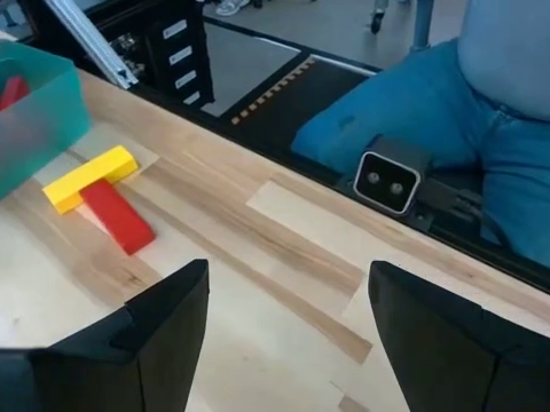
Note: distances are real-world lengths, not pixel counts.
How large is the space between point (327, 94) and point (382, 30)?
0.75m

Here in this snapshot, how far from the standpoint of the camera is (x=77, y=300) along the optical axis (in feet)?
0.82

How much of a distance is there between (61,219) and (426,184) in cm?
28.6

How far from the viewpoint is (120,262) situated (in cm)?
27.0

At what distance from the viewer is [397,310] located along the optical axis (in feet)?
0.29

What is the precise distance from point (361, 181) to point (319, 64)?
187.1cm

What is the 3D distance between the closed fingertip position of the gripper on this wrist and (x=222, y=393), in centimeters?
14.1

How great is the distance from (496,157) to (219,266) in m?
0.62

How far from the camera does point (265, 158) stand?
0.34m

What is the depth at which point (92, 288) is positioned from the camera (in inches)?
10.08

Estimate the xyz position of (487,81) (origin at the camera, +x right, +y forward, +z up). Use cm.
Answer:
(35.4, 63.6, 20.8)

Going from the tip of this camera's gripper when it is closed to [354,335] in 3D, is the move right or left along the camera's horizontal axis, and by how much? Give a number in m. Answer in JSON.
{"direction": "right", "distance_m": 0.046}

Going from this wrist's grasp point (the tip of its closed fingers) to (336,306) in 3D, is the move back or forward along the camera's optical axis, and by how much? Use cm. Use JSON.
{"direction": "forward", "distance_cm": 13.9}

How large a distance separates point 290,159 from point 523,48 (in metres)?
0.46

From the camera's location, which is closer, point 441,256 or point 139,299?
point 139,299

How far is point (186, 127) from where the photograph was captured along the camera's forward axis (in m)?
0.37

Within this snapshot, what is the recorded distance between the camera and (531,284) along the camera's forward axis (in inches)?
10.14

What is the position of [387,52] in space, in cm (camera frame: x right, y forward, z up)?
(61.4, 206.6, 84.4)

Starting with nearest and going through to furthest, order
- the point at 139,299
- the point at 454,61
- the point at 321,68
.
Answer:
1. the point at 139,299
2. the point at 454,61
3. the point at 321,68

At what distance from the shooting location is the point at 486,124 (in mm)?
698

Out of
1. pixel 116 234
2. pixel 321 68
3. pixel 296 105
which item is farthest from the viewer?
pixel 321 68

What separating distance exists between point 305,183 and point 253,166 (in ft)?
0.16

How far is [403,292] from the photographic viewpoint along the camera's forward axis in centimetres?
8.4

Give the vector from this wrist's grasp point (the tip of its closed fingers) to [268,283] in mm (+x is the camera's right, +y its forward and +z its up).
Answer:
(-9, 150, -34)

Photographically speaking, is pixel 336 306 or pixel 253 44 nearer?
pixel 336 306

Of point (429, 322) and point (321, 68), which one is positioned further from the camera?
point (321, 68)

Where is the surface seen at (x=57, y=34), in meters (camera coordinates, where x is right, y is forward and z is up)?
(-0.283, 0.466, 0.223)
